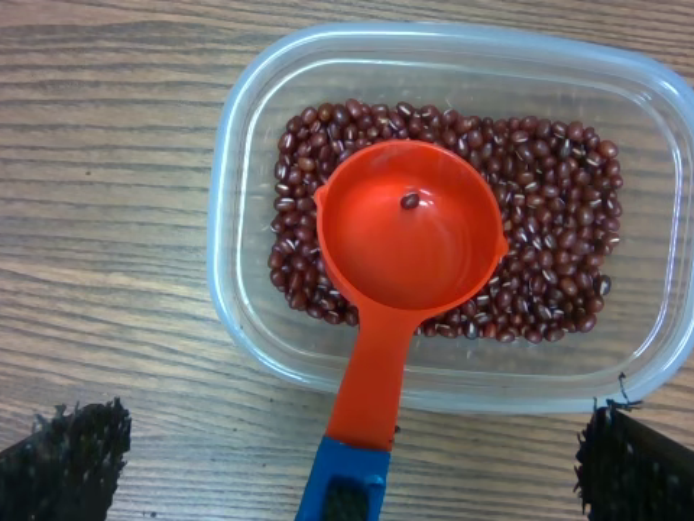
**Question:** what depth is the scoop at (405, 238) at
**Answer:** roughly 174 mm

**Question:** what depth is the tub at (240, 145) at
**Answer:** roughly 147 mm

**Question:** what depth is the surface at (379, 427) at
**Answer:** roughly 140 mm

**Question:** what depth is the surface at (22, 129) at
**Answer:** roughly 220 mm

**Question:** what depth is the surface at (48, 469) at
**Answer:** roughly 72 mm

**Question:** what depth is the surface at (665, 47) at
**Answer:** roughly 211 mm

